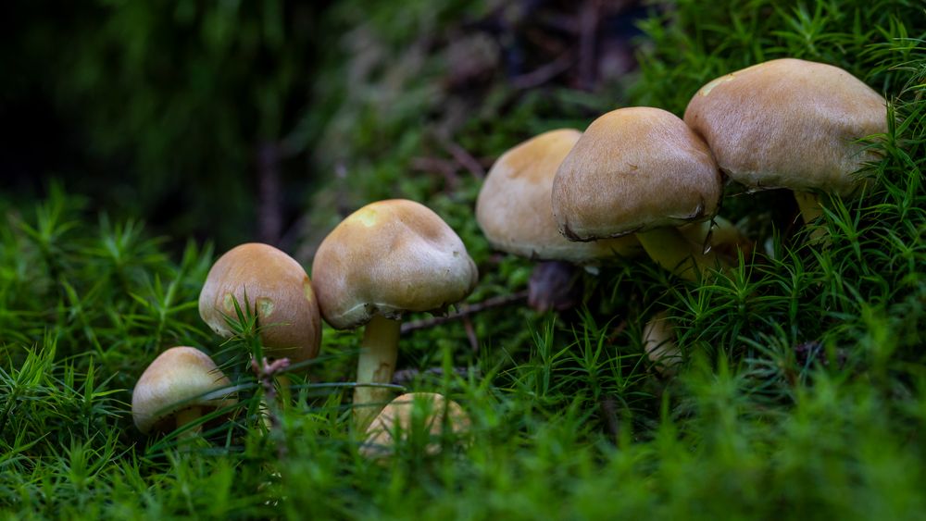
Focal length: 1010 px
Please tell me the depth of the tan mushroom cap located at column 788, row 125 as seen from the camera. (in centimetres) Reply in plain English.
The camera sees the tan mushroom cap located at column 788, row 125 at a depth of 19.7 cm.

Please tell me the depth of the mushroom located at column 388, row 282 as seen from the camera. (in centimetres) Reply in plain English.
The camera sees the mushroom located at column 388, row 282 at a depth of 21.2 cm.

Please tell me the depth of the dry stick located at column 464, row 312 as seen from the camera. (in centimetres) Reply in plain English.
The camera sees the dry stick located at column 464, row 312 at a depth of 26.9 cm.

